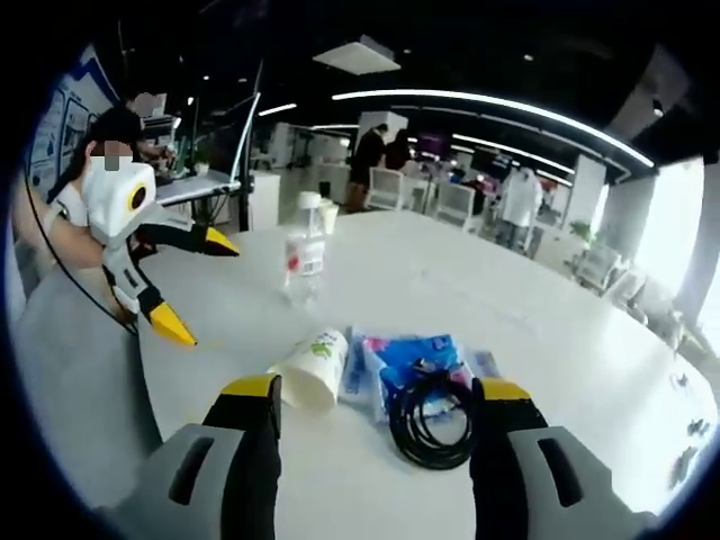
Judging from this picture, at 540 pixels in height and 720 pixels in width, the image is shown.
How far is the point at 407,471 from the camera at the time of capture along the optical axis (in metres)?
0.169

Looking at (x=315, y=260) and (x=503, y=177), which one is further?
(x=503, y=177)

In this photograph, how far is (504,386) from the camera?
8.8cm

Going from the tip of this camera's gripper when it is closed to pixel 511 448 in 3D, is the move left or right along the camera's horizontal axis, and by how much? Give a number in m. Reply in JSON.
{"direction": "right", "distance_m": 0.030}

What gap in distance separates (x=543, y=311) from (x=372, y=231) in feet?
1.902

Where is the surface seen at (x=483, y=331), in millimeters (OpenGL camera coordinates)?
(199, -103, -392)

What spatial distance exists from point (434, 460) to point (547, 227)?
313.7cm

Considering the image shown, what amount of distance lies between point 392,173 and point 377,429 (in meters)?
2.811

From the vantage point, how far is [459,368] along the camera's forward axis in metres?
0.249

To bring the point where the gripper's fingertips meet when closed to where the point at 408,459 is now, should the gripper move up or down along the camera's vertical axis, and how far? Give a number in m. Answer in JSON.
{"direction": "down", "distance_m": 0.125}

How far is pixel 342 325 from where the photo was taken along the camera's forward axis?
1.156 ft

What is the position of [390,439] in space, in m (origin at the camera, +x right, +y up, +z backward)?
(0.018, -0.169, -0.202)

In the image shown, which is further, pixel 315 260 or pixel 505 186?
pixel 505 186

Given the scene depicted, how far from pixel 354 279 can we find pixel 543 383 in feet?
1.333

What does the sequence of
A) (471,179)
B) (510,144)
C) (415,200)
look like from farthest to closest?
(510,144)
(415,200)
(471,179)

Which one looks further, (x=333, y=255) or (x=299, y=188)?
(x=299, y=188)

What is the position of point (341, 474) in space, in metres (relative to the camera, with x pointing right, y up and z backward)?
(-0.029, -0.183, -0.160)

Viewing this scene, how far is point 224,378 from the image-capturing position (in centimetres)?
22.1

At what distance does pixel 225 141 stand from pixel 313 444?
2.540 feet

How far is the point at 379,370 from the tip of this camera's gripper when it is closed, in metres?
0.109

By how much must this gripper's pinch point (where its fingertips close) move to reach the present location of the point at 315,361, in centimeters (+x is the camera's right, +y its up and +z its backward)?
(-6.4, -2.5, -7.7)

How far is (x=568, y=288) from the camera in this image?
668 millimetres

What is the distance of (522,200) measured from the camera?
7.213ft

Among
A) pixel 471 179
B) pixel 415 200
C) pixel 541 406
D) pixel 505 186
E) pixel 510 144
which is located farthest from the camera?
pixel 510 144

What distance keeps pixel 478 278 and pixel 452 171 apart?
130.95 inches

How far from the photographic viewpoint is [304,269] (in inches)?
13.20

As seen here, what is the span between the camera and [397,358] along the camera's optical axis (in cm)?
26.7
